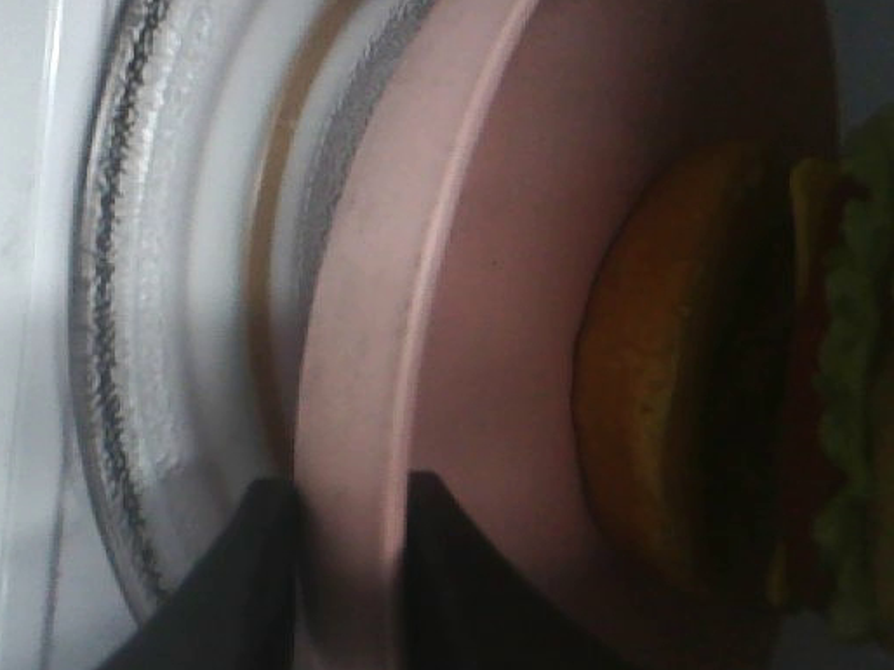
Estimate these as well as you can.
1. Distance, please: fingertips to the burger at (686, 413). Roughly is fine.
8 centimeters
